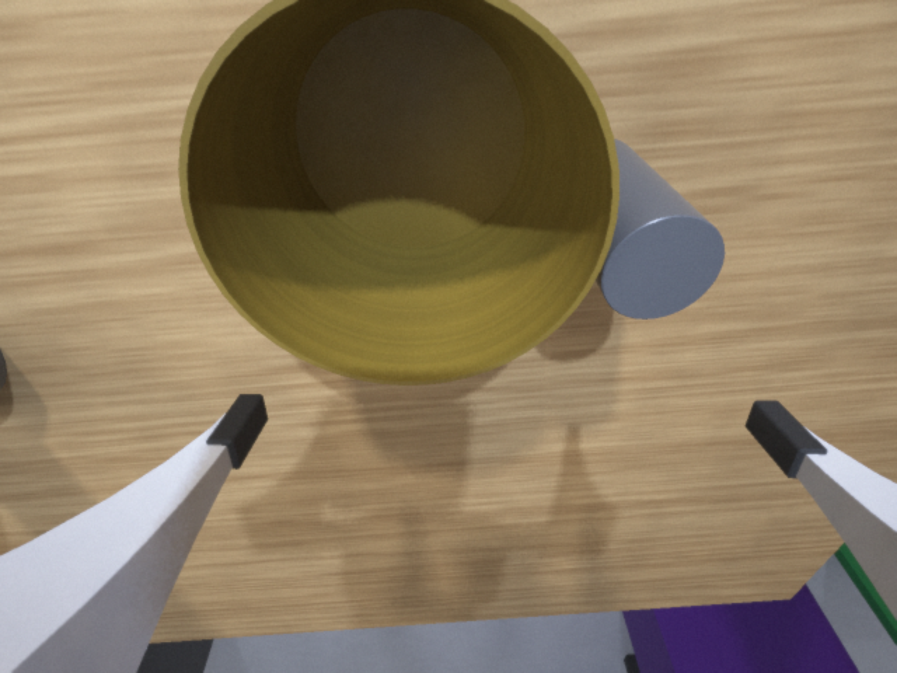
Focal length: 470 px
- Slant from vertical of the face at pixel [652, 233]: 90 deg
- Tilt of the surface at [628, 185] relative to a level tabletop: 90 deg
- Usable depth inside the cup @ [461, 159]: 65mm
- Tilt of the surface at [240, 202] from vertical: 5 deg
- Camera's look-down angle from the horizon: 51 deg
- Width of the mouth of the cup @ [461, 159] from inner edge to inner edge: 92mm
